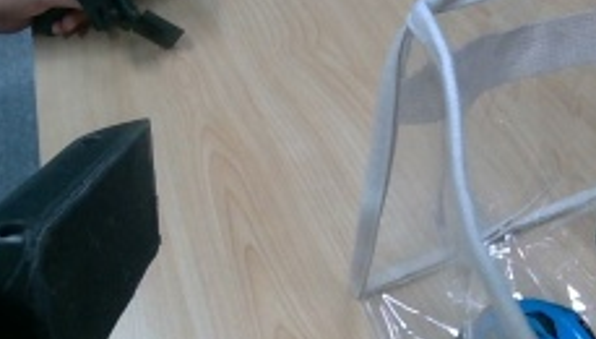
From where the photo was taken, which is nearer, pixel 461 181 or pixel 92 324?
pixel 92 324

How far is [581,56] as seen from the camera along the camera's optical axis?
25.9 cm

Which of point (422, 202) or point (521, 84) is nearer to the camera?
point (422, 202)

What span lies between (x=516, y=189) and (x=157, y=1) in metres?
0.397

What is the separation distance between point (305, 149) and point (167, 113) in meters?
0.123

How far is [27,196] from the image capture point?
2.85 inches

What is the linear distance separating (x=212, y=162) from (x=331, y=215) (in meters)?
0.102

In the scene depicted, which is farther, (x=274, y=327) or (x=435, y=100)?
(x=274, y=327)

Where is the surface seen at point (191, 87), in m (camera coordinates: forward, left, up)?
(0.485, 0.091, 0.071)

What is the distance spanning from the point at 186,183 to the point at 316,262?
0.381 ft

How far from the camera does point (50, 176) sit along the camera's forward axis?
7.8cm

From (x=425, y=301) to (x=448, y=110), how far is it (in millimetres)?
216

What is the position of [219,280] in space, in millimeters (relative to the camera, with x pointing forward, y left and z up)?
(363, 48, -68)

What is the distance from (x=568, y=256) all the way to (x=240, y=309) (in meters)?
0.204

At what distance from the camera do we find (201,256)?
14.76 inches

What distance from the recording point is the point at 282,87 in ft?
1.547

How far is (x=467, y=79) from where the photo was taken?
236mm

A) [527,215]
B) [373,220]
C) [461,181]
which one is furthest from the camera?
[527,215]

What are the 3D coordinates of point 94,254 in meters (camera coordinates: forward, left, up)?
(0.077, 0.027, -0.011)

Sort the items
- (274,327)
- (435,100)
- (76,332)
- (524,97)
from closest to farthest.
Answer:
(76,332) < (435,100) < (274,327) < (524,97)

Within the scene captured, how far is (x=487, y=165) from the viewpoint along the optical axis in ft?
1.309

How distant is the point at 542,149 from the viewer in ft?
1.322

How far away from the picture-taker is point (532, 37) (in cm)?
24.9
